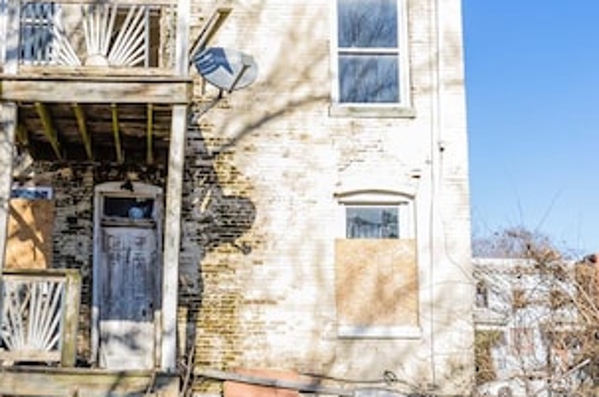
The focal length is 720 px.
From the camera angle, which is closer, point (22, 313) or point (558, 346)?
point (22, 313)

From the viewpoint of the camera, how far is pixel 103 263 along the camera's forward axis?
1021 cm

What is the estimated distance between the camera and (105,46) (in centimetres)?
863

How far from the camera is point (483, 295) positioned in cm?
1311

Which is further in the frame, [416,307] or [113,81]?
[416,307]

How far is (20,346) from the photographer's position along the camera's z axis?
7720mm

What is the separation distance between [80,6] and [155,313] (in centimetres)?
469

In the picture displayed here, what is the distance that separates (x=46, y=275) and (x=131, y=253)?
2.44 meters

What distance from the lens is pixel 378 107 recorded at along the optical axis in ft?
37.5

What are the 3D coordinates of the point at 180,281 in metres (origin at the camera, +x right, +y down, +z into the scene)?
(-1.71, 1.19, 10.25)

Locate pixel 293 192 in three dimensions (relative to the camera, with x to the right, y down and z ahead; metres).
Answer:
(-0.11, -0.09, 10.93)

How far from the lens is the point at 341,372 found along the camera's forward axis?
413 inches

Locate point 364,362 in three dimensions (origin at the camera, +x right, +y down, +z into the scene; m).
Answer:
(0.90, 2.36, 10.58)

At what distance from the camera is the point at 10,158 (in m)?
8.11

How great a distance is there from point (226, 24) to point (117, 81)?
338cm

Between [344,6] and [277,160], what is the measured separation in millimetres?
2800

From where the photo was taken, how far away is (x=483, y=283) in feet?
38.3

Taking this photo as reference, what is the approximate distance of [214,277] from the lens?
34.2 ft

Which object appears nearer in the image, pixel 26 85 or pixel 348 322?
pixel 26 85

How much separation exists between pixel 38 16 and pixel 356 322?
626 cm

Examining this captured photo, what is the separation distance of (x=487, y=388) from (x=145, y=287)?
17.2 ft
